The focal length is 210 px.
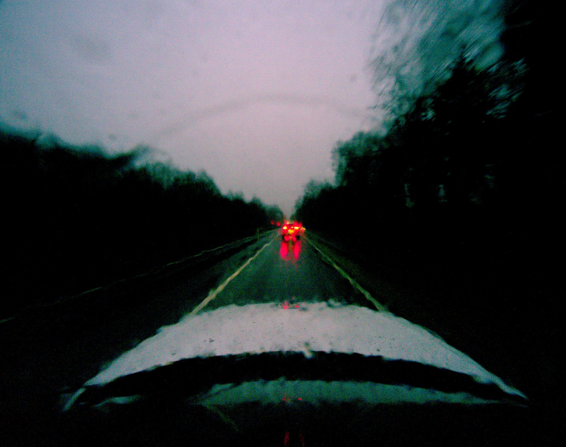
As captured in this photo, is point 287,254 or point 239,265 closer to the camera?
point 239,265

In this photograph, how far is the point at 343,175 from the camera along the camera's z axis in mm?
21477

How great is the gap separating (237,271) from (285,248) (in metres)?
13.4

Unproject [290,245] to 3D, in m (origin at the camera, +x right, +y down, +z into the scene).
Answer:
(0.29, 2.13, 19.95)

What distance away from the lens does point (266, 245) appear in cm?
1496

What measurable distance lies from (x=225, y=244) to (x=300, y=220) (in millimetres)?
7309

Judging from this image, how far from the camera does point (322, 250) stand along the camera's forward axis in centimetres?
1150

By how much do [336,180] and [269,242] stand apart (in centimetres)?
2119

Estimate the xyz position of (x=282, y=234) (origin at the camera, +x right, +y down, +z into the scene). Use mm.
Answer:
(-424, 1141, 20000)

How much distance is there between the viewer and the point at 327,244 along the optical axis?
16.1 m

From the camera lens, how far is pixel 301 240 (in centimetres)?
1996

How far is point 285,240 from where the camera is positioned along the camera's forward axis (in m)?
20.0

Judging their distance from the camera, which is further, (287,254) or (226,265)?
(287,254)

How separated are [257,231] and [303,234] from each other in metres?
19.7

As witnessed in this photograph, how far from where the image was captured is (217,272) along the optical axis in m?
6.53

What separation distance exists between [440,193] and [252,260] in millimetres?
12345

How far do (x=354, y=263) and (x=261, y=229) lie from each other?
31475 millimetres

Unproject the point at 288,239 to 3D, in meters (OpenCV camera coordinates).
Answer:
(0.12, 1.62, 19.95)

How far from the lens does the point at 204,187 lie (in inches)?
1603

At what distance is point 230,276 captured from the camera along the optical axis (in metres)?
6.16
